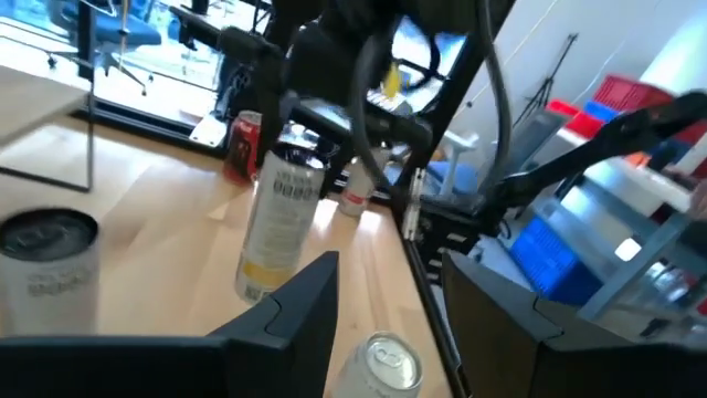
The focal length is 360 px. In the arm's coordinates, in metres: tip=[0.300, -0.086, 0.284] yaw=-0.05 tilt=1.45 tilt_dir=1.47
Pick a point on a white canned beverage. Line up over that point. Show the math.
White canned beverage: pixel (381, 372)
Spot straight below the gripper: below the picture
Error right in the picture ~ 0.079 m
Error up in the picture ~ 0.103 m
Picture right, in the arm's axes = (cos(yaw), sin(yaw)) = (cos(-0.05), sin(-0.05)) = (0.999, -0.050)
Picture up, in the arm's axes = (-sin(yaw), cos(yaw)) = (0.050, 0.999)
Move = error right * picture right + error up * picture up = 0.079 * (0.999, -0.050) + 0.103 * (0.050, 0.999) = (0.084, 0.099) m
Goal = tip + move = (0.300, -0.086) + (0.084, 0.099) = (0.384, 0.013) m
Distance to move = sqrt(0.084**2 + 0.099**2) = 0.130 m
Lined up already (within 0.02 m)? 0.130 >= 0.02, so no
